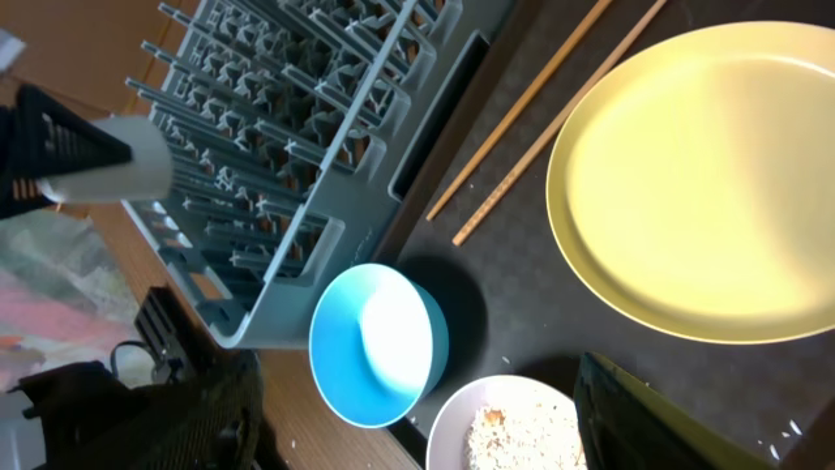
Am I to the right of the yellow plate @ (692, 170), meaning I should slide left?
1) Yes
2) No
2) No
Distance, please: fingertips to the light blue bowl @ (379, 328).
1) 1.036 m
2) 0.277 m
3) 0.536 m
2) 0.277 m
Is the gripper going to be short of the yellow plate even after moving 0.08 m in the direction it points?
1) Yes
2) No
1) Yes
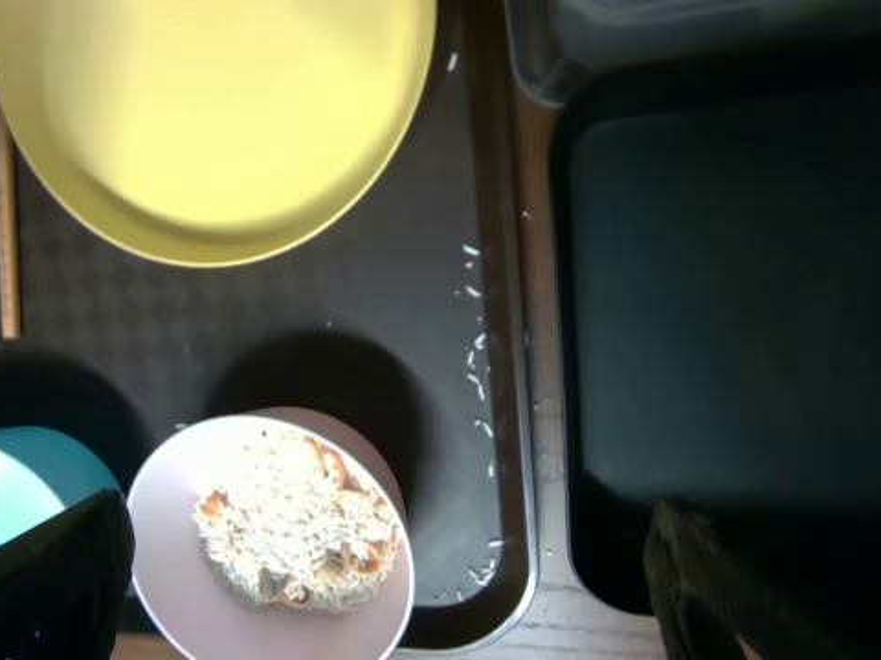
Am I to the right of the yellow plate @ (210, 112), meaning I should slide left?
1) No
2) Yes
2) Yes
Is the gripper going to be short of the yellow plate even after moving 0.1 m in the direction it points?
1) No
2) Yes
2) Yes
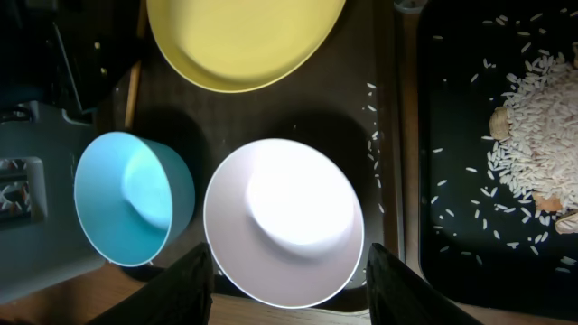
Am I to the right of the light blue bowl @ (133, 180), meaning I should slide left?
1) No
2) Yes
2) Yes
Is the gripper going to be short of the yellow plate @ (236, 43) even after moving 0.1 m in the direction it points?
1) Yes
2) No
1) Yes
